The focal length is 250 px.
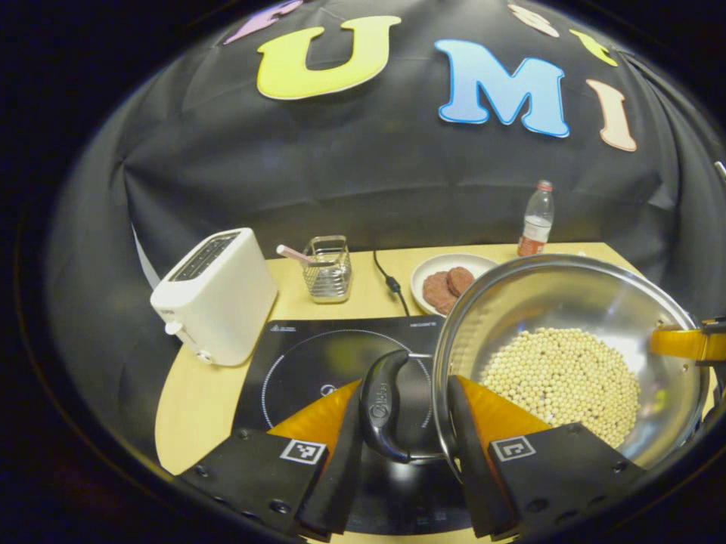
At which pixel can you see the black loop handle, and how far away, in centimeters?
(383, 404), 11.1 centimeters

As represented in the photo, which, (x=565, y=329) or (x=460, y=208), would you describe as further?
(x=460, y=208)

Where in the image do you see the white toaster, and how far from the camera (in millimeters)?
(214, 304), 314 millimeters

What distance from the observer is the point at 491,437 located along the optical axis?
6.5cm

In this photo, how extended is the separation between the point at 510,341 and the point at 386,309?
0.27 metres

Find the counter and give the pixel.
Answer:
(197, 400)

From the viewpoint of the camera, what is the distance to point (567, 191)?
441mm

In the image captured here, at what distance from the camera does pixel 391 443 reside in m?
0.09

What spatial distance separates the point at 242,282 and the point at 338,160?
1.160 ft

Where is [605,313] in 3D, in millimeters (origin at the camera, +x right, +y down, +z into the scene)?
(270, 55, 164)

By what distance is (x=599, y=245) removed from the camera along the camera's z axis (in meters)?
0.50

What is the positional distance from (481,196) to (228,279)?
1.872ft

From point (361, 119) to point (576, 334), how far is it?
0.58 metres

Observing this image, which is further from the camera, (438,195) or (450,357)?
(438,195)

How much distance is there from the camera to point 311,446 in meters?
0.07

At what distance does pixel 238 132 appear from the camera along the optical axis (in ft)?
1.38

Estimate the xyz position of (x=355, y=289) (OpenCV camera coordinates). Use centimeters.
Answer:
(-1.6, 4.2, 50.7)

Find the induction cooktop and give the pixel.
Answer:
(314,363)

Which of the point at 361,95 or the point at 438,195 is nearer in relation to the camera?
the point at 361,95

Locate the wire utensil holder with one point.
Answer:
[327, 267]

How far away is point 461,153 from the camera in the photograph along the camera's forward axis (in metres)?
0.45

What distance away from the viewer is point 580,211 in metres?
0.47
